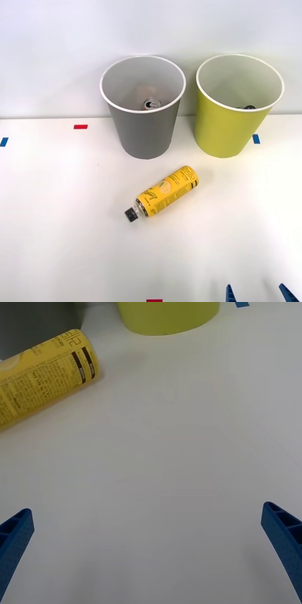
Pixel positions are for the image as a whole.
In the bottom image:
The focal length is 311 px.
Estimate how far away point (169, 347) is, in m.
0.424
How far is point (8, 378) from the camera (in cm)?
32.7
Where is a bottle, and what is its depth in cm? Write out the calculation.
Pixel: (26, 381)
Opposite edges: (12, 357), (36, 411)
Size in pixels = sqrt((36 - 12)**2 + (411 - 357)**2) = 59 px
Real size ~ 6.5 cm
Depth = focal length * real size / size in pixels = 311 * 6.5 / 59 = 34.3 cm
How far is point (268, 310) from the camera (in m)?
0.452
